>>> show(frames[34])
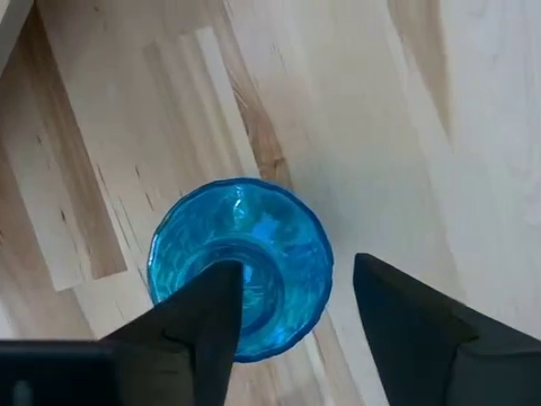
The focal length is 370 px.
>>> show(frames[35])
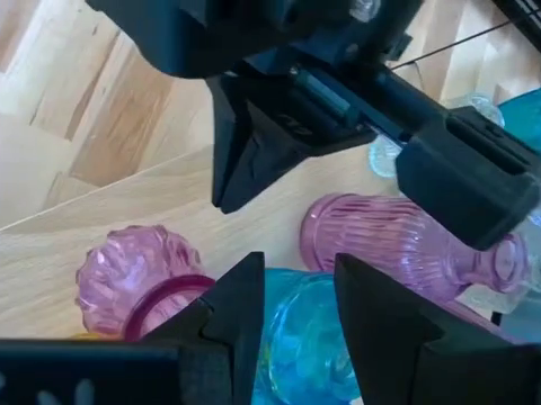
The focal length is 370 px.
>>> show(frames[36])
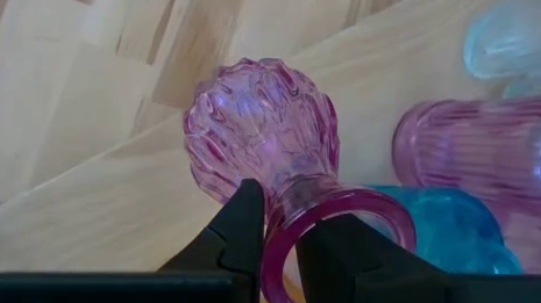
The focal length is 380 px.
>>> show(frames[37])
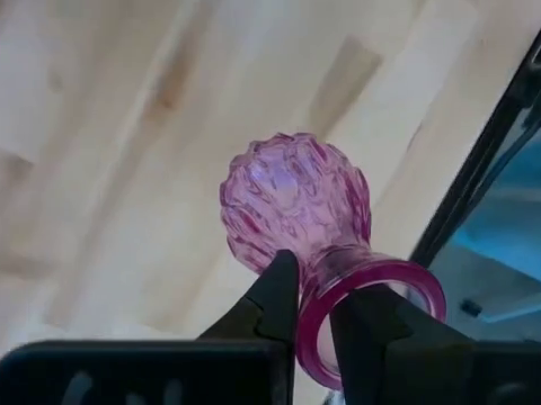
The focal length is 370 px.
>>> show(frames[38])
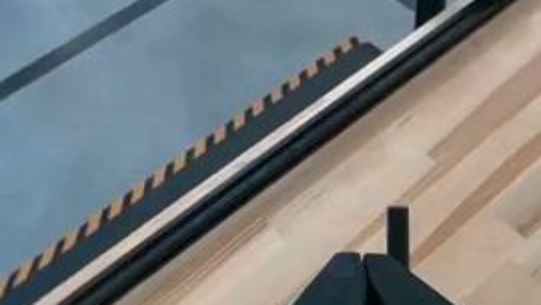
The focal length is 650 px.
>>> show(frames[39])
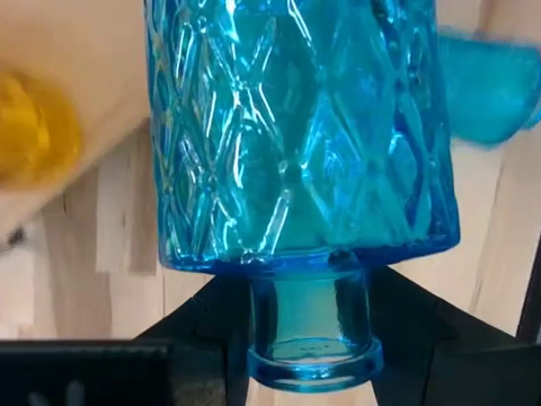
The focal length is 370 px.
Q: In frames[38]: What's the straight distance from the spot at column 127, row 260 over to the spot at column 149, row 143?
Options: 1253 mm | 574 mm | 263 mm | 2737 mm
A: 1253 mm
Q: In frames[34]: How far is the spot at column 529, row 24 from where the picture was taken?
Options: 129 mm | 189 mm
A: 189 mm
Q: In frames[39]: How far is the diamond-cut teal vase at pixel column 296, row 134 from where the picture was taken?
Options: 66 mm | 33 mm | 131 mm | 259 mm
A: 66 mm
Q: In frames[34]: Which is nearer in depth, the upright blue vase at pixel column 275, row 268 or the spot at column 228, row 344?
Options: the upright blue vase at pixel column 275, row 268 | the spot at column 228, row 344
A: the spot at column 228, row 344
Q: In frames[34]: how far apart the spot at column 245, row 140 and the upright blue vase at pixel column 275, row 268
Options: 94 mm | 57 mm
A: 94 mm
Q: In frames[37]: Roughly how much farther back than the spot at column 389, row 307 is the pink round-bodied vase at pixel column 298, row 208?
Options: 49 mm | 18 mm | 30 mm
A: 49 mm
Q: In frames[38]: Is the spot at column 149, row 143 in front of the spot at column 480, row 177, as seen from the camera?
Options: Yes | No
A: No
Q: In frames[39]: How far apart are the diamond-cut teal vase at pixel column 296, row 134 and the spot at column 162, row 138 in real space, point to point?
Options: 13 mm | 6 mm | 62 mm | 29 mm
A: 29 mm
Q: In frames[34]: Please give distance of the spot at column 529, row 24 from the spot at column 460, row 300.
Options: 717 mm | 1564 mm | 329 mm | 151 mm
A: 151 mm
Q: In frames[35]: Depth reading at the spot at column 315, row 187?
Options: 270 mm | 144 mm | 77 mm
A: 270 mm
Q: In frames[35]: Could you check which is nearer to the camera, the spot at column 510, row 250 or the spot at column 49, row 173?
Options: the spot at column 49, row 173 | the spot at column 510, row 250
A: the spot at column 510, row 250
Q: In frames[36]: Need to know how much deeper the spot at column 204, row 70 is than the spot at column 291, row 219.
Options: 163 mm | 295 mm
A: 163 mm
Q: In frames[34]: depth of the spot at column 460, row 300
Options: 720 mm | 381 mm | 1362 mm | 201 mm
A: 201 mm
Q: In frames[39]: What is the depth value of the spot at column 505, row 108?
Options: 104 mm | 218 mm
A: 218 mm
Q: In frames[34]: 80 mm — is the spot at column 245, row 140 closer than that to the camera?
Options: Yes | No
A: No
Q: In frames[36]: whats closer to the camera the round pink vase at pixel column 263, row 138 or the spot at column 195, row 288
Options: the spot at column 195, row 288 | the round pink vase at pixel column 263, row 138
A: the spot at column 195, row 288
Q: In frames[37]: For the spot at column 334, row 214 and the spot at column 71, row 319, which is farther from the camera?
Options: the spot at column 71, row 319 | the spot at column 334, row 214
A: the spot at column 71, row 319
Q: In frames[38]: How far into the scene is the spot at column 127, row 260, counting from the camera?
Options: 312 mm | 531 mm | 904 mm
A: 531 mm
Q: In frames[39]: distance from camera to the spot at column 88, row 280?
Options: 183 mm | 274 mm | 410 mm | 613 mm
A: 274 mm
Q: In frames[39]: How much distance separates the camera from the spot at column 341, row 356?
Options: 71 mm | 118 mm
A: 71 mm
